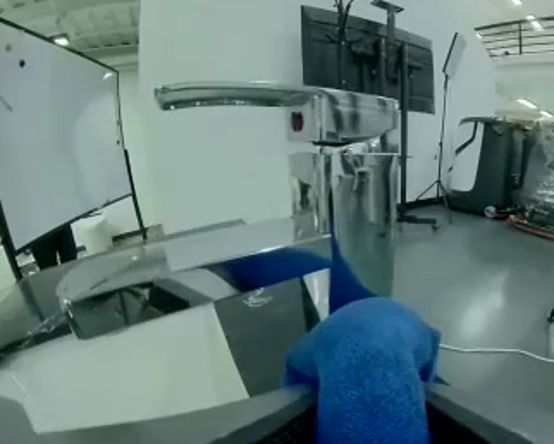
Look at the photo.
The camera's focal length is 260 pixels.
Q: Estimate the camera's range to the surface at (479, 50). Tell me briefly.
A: 2.39 m or so.
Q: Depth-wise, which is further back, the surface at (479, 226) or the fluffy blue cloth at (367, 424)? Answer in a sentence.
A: The more distant is the surface at (479, 226).
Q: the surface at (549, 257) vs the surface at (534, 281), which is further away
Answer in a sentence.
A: I think the surface at (549, 257).
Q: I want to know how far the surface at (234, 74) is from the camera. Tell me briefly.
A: Somewhere near 1.64 m.
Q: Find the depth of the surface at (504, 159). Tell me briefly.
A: 1.85 m or so.
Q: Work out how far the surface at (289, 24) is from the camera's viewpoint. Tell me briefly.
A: 1.65 m, roughly.
